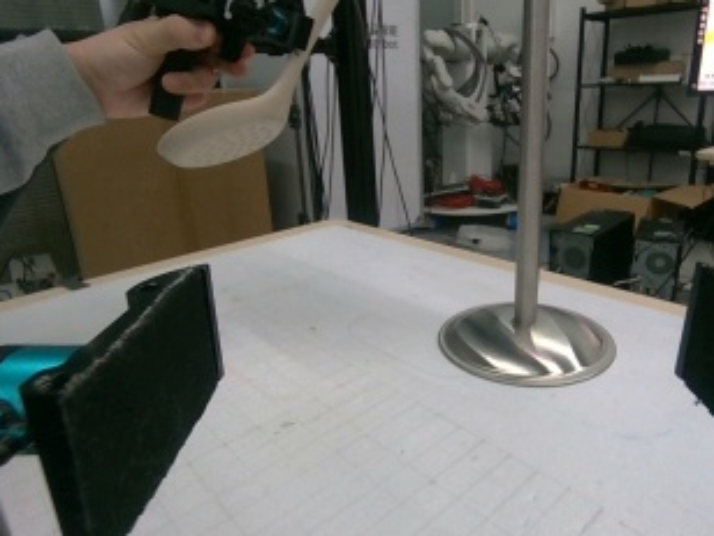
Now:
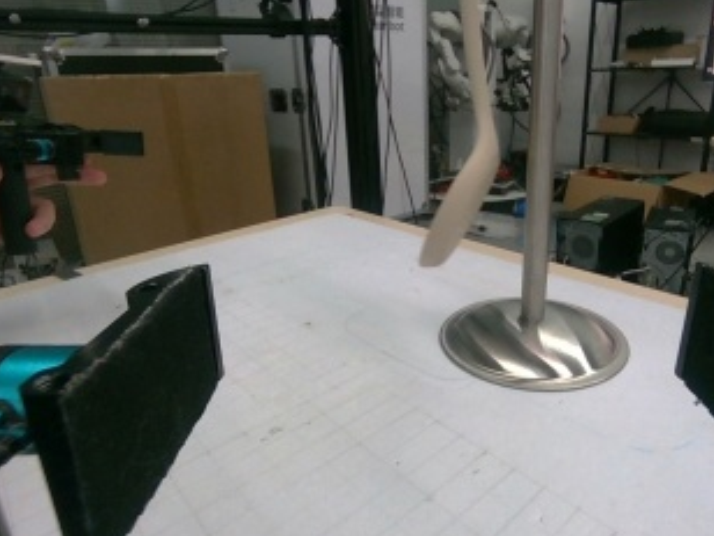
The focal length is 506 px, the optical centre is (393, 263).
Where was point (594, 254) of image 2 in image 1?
[586, 264]
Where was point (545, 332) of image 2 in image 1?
[538, 334]
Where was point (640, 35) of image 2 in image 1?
[628, 52]
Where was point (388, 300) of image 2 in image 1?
[388, 306]
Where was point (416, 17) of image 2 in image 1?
[409, 35]
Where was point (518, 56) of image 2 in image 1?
[509, 73]
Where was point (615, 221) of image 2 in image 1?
[606, 233]
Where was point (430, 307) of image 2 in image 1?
[428, 312]
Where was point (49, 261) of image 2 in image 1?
[47, 275]
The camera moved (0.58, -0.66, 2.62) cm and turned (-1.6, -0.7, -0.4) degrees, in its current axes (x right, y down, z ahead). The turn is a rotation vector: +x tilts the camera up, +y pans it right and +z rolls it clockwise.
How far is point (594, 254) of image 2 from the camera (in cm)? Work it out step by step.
Match in image 1: (586, 264)
Lens distortion: small
With the camera's turn undone = (586, 264) rotated by (1.6, 0.7, 0.4) degrees = (593, 251)
Parallax in y = 251 − 254 = -3 px, too small to triangulate
Depth ≈ 167.4 cm
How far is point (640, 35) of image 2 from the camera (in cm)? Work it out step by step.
Match in image 1: (628, 52)
Lens distortion: small
With the camera's turn undone = (628, 52) rotated by (1.6, 0.7, 0.4) degrees = (640, 36)
Parallax in y = 36 − 35 = 1 px, too small to triangulate
Depth ≈ 274.2 cm
